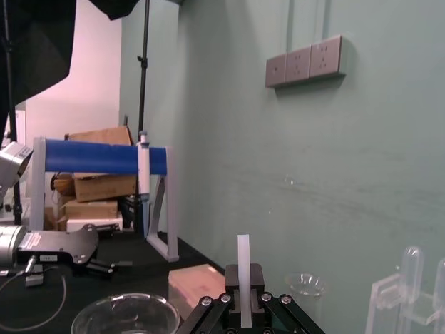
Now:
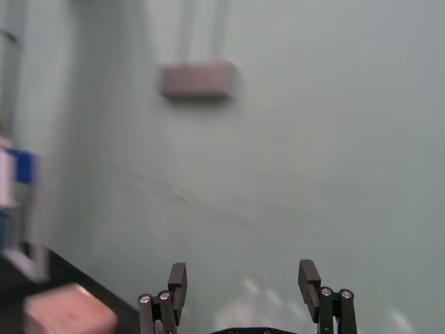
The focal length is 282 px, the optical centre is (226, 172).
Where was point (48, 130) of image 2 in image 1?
[168, 137]
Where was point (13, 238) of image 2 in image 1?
[150, 225]
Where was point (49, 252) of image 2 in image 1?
[177, 238]
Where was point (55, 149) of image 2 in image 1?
[174, 154]
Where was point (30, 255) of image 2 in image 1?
[164, 239]
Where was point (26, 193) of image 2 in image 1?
[158, 185]
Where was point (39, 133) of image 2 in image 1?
[161, 141]
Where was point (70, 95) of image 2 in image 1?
[185, 104]
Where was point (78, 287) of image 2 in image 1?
[208, 267]
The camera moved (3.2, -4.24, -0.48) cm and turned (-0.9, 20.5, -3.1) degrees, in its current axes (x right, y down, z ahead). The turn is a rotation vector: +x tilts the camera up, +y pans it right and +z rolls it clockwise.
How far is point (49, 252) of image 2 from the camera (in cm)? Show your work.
In image 1: (177, 238)
Lens distortion: small
Without the rotation = (177, 238) rotated by (0.9, -20.5, 3.1) degrees = (57, 236)
Parallax in y = 236 − 252 = -16 px
Pixels from centre = 236 − 172 = 64 px
Depth = (focal length × move down − pixels from centre × move ahead) / parallax = (282 × (-4.24) − 64 × (-0.48)) / (-16) = (-1195.68 − (-30.72)) / (-16) = -1164.96 / (-16) = 72.8 cm
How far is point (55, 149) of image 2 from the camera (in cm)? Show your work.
In image 1: (174, 154)
Lens distortion: small
Without the rotation = (174, 154) rotated by (0.9, -20.5, 3.1) degrees = (58, 140)
Parallax in y = 140 − 149 = -9 px, too small to triangulate
Depth by eye ≈ 134.0 cm
